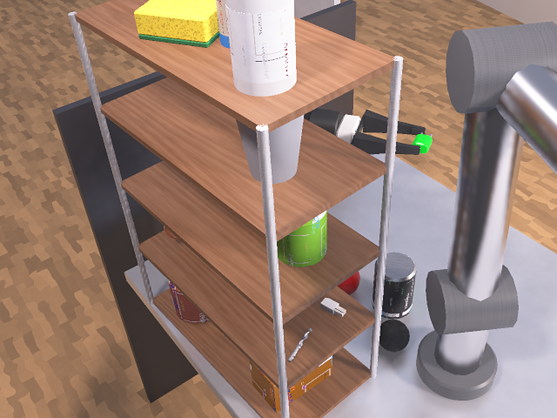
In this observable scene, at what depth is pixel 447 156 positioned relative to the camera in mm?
2561

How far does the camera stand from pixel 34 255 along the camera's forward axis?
7.315 ft

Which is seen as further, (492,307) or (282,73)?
(492,307)

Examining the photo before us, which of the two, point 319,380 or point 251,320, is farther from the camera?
point 319,380

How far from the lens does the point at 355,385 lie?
1.04 m

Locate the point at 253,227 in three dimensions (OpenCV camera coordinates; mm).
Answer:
(-29, 21, 709)

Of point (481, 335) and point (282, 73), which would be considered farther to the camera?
point (481, 335)

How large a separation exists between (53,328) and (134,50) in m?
1.46

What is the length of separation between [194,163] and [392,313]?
20.77 inches

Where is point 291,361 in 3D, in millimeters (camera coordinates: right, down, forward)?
(18, 224, 907)

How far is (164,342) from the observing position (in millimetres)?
1642

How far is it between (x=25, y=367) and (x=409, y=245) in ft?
4.08

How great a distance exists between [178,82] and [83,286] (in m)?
1.57

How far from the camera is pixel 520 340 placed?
1.11m

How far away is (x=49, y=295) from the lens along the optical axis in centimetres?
207.4

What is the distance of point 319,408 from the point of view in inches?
39.88

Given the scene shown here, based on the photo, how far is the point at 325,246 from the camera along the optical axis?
857mm
